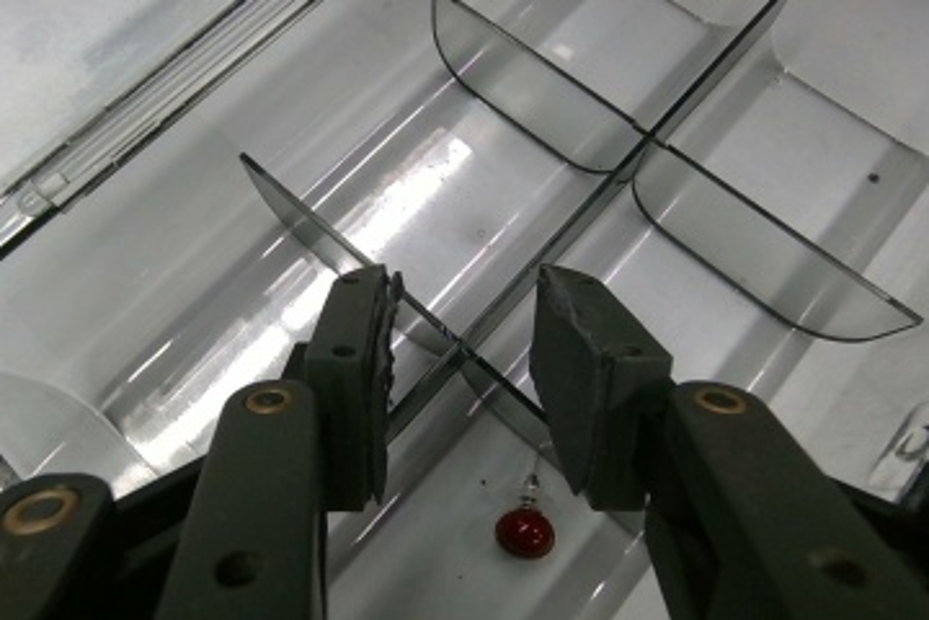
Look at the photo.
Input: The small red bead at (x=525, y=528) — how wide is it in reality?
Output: 0.011 m.
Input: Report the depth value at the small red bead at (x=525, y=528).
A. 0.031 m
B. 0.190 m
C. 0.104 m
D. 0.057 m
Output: C
